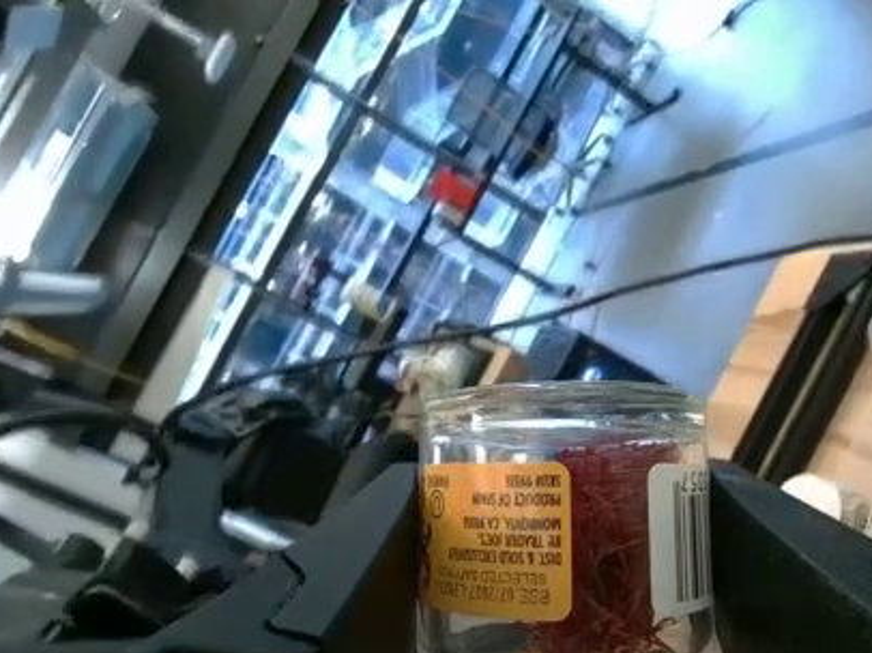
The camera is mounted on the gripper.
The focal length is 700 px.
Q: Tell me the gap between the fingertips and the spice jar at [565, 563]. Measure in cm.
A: 2.9
